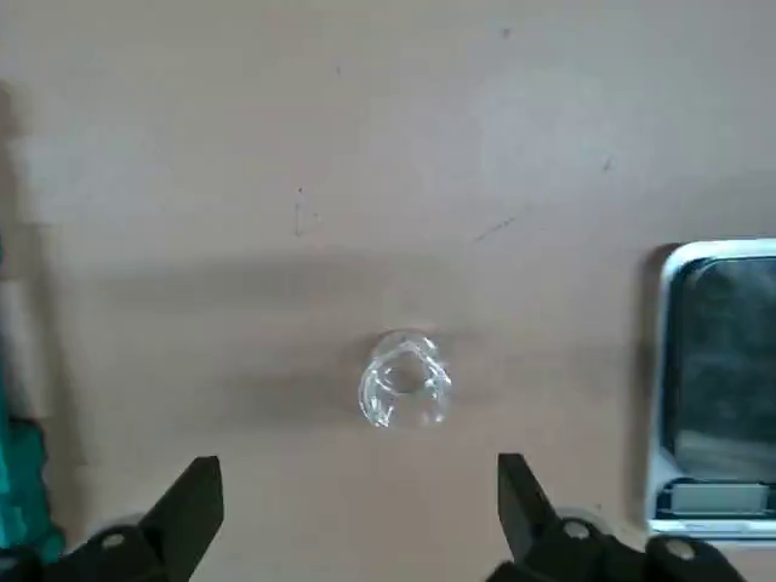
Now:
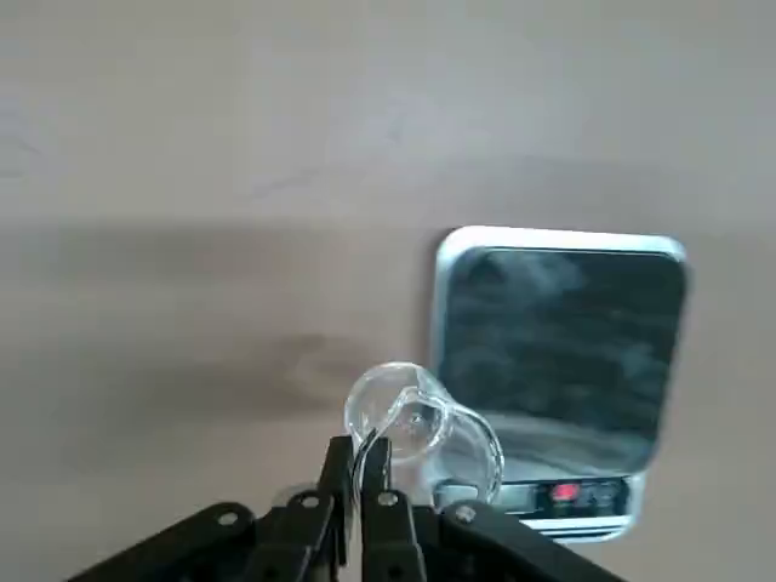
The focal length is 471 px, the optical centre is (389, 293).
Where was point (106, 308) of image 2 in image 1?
[372, 339]
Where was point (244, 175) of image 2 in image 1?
[482, 218]
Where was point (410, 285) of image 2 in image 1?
[630, 300]
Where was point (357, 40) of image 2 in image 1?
[574, 92]
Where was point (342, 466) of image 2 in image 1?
on the gripper
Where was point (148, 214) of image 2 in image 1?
[405, 258]
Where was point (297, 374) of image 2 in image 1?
[531, 385]
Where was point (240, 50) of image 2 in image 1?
[476, 115]
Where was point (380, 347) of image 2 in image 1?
[604, 357]
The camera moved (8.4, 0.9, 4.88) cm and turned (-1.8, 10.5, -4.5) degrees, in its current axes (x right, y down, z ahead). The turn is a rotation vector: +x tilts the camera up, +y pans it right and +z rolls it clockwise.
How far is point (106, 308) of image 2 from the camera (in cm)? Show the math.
Match in image 1: (372, 339)
Lens distortion: small
Without the rotation = (372, 339) rotated by (1.8, -10.5, 4.5) degrees = (281, 320)
Parallax in x = 281 - 106 = 175 px
Pixels from centre = 281 - 389 = -108 px
Depth = (focal length * move right - pixels from centre * move ahead) / parallax = (471 * 8.4 - (-108) * 4.88) / 175 = (3956.4 - (-527.04)) / 175 = 4483.44 / 175 = 25.6 cm
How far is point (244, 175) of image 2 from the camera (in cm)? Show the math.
Match in image 1: (482, 218)
Lens distortion: small
Without the rotation = (482, 218) rotated by (1.8, -10.5, 4.5) degrees = (401, 208)
Parallax in x = 401 - 244 = 157 px
Pixels from centre = 401 - 389 = 12 px
Depth = (focal length * move right - pixels from centre * move ahead) / parallax = (471 * 8.4 - 12 * 4.88) / 157 = (3956.4 - 58.56) / 157 = 3897.84 / 157 = 24.8 cm
